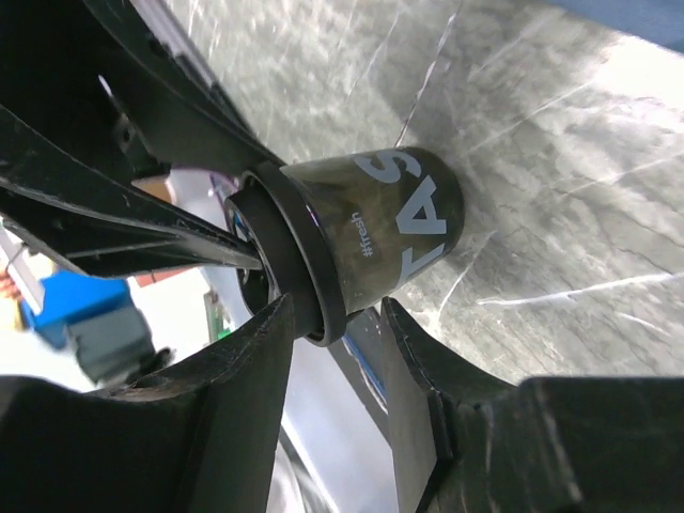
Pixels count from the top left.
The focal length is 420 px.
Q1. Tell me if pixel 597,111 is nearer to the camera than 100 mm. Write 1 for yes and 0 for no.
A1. 0

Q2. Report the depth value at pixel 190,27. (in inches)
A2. About 18.0 in.

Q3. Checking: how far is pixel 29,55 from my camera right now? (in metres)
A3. Looks like 0.143 m.

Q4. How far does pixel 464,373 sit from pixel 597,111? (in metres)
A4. It comes to 0.122 m.

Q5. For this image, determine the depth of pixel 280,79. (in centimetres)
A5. 33.4 cm, roughly.

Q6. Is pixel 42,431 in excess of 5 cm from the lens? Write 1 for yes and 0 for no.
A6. 0

